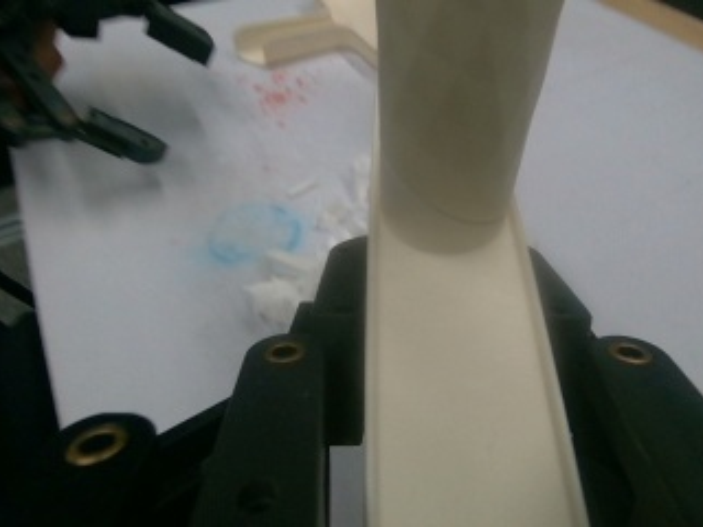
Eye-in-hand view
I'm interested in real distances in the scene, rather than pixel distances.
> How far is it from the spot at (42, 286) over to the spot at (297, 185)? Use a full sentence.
Taking depth into account, the spot at (42, 286) and the spot at (297, 185) are 0.137 m apart.
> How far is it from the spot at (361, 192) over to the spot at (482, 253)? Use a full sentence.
Taking depth into account, the spot at (361, 192) and the spot at (482, 253) are 0.193 m apart.
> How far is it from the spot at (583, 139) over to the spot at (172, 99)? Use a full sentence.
Taking depth into account, the spot at (583, 139) and the spot at (172, 99) are 0.283 m apart.
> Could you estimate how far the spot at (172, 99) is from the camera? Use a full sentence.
The estimated depth of the spot at (172, 99) from the camera is 0.347 m.
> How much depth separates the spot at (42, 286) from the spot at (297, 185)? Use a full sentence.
From the viewpoint, the spot at (297, 185) is farther than the spot at (42, 286) by approximately 0.037 m.
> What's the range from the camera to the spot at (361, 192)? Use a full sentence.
Measured from the camera, the spot at (361, 192) is 0.276 m away.
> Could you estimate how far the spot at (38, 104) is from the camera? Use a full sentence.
Relative to the camera, the spot at (38, 104) sits at a depth of 0.249 m.
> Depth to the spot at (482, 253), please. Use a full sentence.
Seen from the camera, the spot at (482, 253) lies at a depth of 0.088 m.
